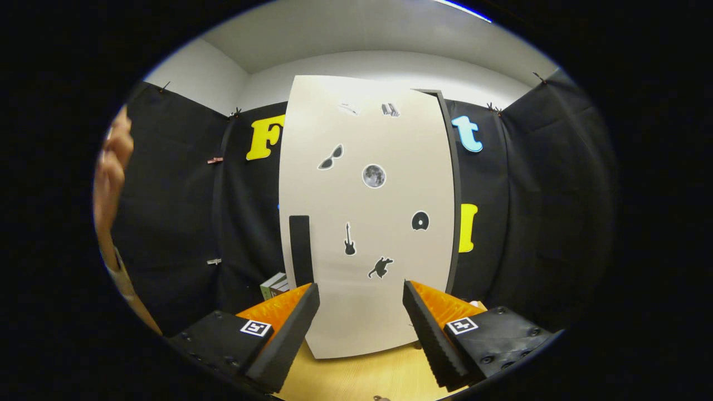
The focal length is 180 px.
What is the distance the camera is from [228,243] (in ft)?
2.781

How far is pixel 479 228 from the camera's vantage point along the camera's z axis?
0.917 metres

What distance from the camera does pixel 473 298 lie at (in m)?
0.937

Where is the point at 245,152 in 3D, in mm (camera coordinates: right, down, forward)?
(-658, -363, 849)

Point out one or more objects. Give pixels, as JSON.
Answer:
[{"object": "shut cabinet door", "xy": [367, 217]}, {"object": "worktop", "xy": [367, 376]}]

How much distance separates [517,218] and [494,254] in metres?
0.302

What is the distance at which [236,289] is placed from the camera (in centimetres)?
84.0

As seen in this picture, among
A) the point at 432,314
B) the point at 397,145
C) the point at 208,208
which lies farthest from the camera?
the point at 208,208

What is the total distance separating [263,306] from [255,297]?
1122 mm

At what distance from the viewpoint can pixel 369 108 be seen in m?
0.323

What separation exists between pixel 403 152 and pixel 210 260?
1.148 metres

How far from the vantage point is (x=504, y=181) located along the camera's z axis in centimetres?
88.7

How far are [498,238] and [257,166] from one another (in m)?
1.504

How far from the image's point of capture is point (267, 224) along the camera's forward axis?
2.765 ft

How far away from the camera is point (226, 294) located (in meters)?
0.794

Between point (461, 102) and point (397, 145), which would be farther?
point (461, 102)

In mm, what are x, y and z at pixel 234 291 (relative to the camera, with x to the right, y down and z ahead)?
(-802, 610, 832)

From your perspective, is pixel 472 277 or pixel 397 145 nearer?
pixel 397 145
